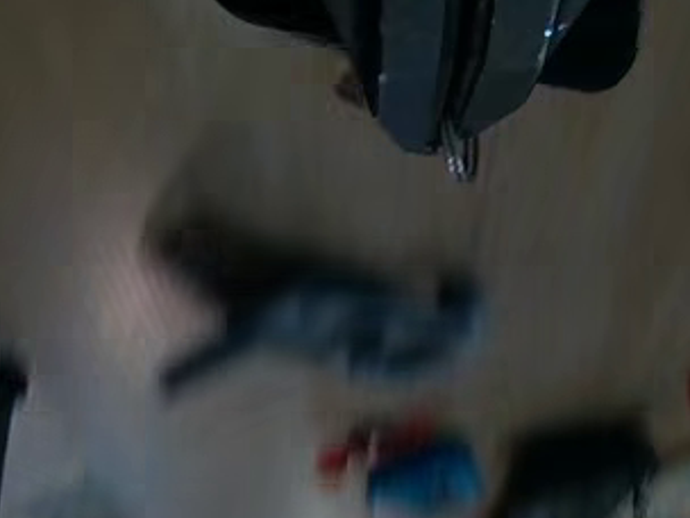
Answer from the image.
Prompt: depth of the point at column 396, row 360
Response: 14.1 inches

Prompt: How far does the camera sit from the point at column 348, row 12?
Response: 3.2 inches

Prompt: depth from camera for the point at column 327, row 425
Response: 16.9 inches

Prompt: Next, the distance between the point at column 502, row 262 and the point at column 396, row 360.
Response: 2.3 inches

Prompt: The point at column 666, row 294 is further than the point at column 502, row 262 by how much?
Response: 2.1 inches

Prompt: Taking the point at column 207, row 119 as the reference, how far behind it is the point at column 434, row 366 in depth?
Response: 5.2 inches

